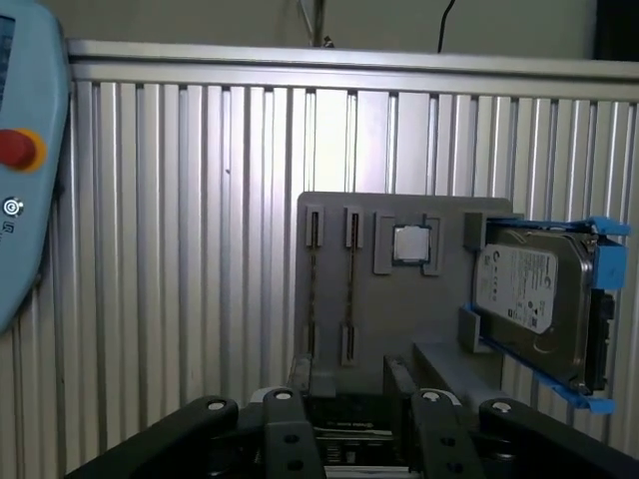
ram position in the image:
x=348, y=289
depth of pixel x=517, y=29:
1.20m
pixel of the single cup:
no single cup in this image
